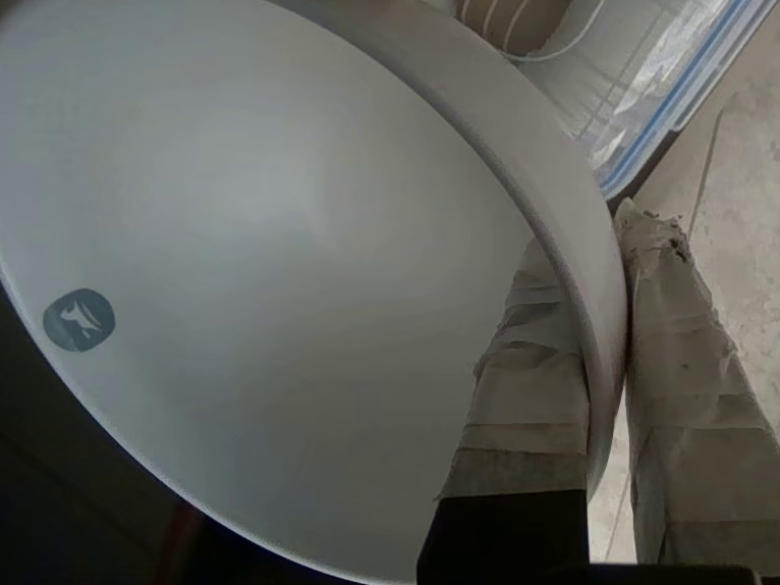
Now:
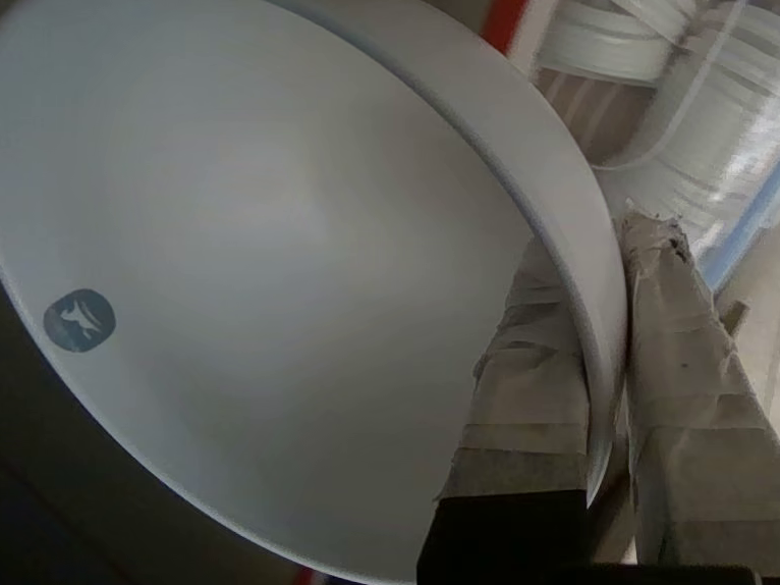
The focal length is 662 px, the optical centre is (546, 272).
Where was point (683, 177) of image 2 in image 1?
[600, 75]
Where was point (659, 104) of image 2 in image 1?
[580, 0]
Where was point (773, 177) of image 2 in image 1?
[684, 79]
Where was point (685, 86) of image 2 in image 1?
out of view
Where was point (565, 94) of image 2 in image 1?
out of view
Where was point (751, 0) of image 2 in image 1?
out of view
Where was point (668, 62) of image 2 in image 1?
out of view
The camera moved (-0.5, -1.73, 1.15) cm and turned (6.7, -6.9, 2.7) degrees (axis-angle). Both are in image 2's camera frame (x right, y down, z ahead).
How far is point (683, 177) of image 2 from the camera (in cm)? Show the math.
Same point in image 1: (600, 75)
Lens distortion: small
With the camera's turn undone = (600, 75) rotated by (-6.7, 6.9, -2.7) degrees = (671, 150)
Disparity in y = 150 − 177 = -27 px
Pixels from centre = 150 − 272 = -122 px
Depth = (focal length × move down − pixels from centre × move ahead) / disparity = (662 × (-1.73) − (-122) × 1.15) / (-27) = (-1145.26 − (-140.3)) / (-27) = -1004.96 / (-27) = 37.2 cm
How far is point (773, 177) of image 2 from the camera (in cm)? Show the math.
Same point in image 1: (684, 79)
Lens distortion: small
With the camera's turn undone = (684, 79) rotated by (-6.7, 6.9, -2.7) degrees = (757, 148)
Disparity in y = 148 − 177 = -29 px
Pixels from centre = 148 − 272 = -124 px
Depth = (focal length × move down − pixels from centre × move ahead) / disparity = (662 × (-1.73) − (-124) × 1.15) / (-29) = (-1145.26 − (-142.6)) / (-29) = -1002.66 / (-29) = 34.6 cm
